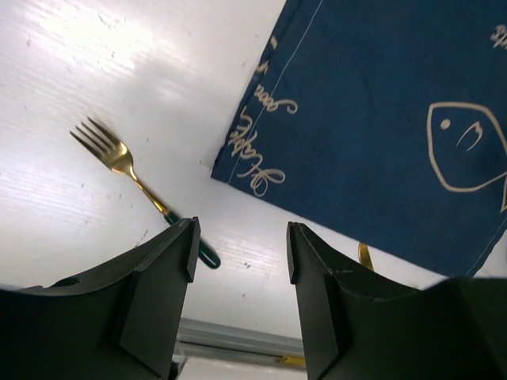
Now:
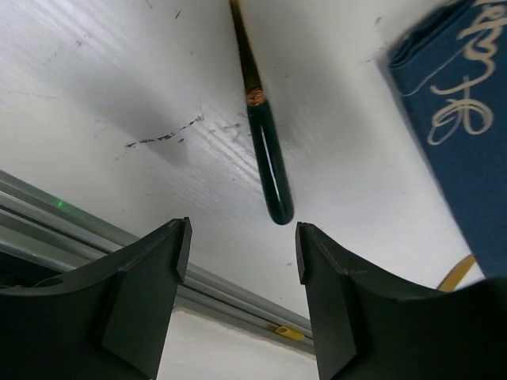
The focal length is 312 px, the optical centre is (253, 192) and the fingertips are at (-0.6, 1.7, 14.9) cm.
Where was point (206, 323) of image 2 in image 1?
[213, 363]
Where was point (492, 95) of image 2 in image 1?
[273, 164]
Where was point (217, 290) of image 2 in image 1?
[214, 339]
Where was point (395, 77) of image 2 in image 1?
[217, 179]
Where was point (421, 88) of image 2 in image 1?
[232, 177]
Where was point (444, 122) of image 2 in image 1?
[258, 184]
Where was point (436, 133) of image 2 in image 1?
[258, 190]
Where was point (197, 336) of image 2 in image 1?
out of view
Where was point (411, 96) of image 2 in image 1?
[231, 182]
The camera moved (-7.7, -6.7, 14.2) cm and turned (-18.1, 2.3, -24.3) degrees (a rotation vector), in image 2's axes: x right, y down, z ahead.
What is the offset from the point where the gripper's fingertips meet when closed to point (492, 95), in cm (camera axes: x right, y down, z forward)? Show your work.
In image 1: (273, 164)
Lens distortion: small
With the camera's turn undone = (273, 164) rotated by (18.1, -2.3, 24.3) degrees = (294, 71)
Parallax in x = 294 - 492 = -198 px
Pixels from centre = 294 - 253 = 41 px
Depth = (focal length * move right - pixels from centre * move ahead) / parallax = (312 * (-7.7) - 41 * 14.2) / (-198) = (-2402.4 - 582.2) / (-198) = -2984.6 / (-198) = 15.1 cm
Right of the camera ≈ 11.7 cm
Down from the camera ≈ -4.8 cm
From the fingertips = (right, down, depth) - fingertips = (11.7, -4.8, 15.1) - (-0.6, 1.7, 14.9) = (12.3, -6.5, 0.2) cm
Would closing now pinch that exact spot? no
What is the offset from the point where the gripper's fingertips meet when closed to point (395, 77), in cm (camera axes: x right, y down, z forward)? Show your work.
In image 1: (217, 179)
Lens distortion: small
With the camera's turn undone = (217, 179) rotated by (18.1, -2.3, 24.3) degrees = (232, 60)
Parallax in x = 232 - 395 = -163 px
Pixels from centre = 232 - 253 = -21 px
Depth = (focal length * move right - pixels from centre * move ahead) / parallax = (312 * (-7.7) - (-21) * 14.2) / (-163) = (-2402.4 - (-298.2)) / (-163) = -2104.2 / (-163) = 12.9 cm
Right of the camera = (x - centre x) * depth / focal length = (395 - 253) * 12.9 / 312 = 5.9 cm
Down from the camera = (y - centre y) * depth / focal length = (77 - 192) * 12.9 / 312 = -4.8 cm
From the fingertips = (right, down, depth) - fingertips = (5.9, -4.8, 12.9) - (-0.6, 1.7, 14.9) = (6.5, -6.5, -2.0) cm
Would closing now pinch that exact spot? no
